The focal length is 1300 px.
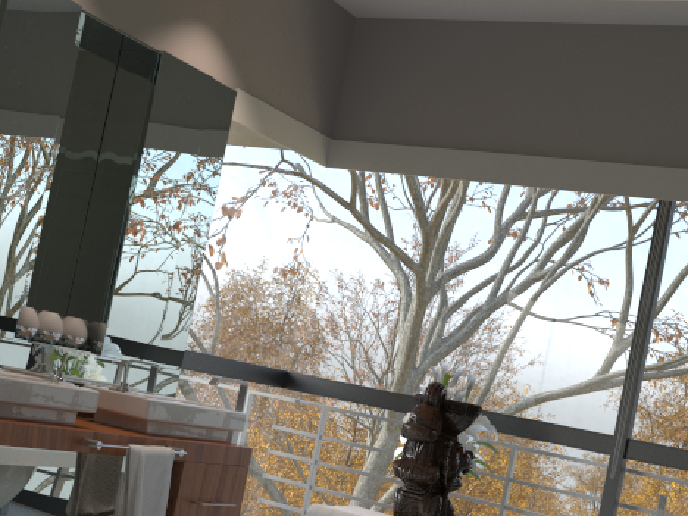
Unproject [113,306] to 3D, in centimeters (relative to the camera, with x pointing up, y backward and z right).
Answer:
(-21, -550, -98)

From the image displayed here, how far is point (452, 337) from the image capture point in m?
21.6

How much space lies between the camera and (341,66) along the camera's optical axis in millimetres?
6975

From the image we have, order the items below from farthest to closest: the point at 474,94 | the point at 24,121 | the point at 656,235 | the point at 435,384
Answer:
1. the point at 474,94
2. the point at 656,235
3. the point at 24,121
4. the point at 435,384

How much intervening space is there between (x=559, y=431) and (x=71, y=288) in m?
2.35

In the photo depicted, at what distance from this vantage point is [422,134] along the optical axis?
6729 mm

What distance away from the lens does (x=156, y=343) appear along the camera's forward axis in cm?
579

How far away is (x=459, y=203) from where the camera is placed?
62.9 ft

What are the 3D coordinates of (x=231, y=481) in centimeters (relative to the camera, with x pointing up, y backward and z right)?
(-98, -564, -49)

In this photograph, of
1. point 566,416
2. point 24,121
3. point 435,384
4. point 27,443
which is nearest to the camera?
point 435,384

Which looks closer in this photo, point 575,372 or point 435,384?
point 435,384

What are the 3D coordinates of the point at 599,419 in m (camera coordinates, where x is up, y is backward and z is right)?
(-0.96, -7.80, 1.51)

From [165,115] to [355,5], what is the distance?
1591mm

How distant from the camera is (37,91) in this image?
495cm

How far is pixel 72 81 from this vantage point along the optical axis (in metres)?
5.46

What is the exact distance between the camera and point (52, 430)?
4566 millimetres

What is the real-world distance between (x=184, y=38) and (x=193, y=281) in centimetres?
110

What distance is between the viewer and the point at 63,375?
16.1 ft

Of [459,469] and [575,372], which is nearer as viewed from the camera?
[459,469]

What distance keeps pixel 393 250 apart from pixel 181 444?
523 inches

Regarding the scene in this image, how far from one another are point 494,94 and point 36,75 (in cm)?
253

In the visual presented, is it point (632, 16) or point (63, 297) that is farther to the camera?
point (632, 16)

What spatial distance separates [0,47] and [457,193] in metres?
15.5
